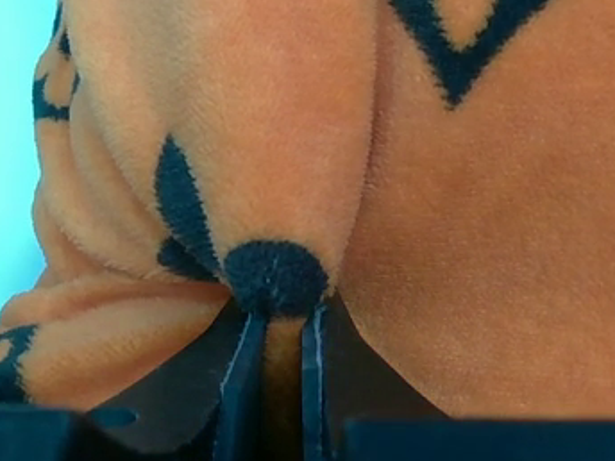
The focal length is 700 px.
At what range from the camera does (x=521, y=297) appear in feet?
0.512

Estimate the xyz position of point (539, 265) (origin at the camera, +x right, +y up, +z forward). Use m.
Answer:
(0.051, -0.007, 0.156)

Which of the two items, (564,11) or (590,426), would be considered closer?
(590,426)

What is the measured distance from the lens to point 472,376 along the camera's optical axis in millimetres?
156

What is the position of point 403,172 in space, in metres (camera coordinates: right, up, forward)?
(0.021, 0.013, 0.154)

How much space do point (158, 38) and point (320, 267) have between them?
0.058 metres

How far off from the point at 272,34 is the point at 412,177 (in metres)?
0.043

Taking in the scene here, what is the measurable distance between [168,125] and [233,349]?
0.178ft

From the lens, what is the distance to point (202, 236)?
5.12 inches

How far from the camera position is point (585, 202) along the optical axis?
15.3 centimetres

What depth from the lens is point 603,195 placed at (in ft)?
0.502

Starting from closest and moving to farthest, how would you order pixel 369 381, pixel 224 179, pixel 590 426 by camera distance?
pixel 590 426
pixel 369 381
pixel 224 179

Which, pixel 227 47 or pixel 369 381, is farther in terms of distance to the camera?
pixel 227 47

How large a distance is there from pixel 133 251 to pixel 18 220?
0.170 m

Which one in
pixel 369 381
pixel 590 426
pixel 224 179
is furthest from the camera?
pixel 224 179

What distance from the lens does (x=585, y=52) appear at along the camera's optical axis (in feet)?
0.495

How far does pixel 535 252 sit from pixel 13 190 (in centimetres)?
22.3

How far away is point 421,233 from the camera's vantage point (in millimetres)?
155

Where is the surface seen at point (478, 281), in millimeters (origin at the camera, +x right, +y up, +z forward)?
(38, -11, 156)

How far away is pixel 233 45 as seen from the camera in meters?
0.139

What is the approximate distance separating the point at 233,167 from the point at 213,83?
18 millimetres

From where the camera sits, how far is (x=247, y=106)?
136 millimetres

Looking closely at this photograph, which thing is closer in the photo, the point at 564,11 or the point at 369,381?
the point at 369,381
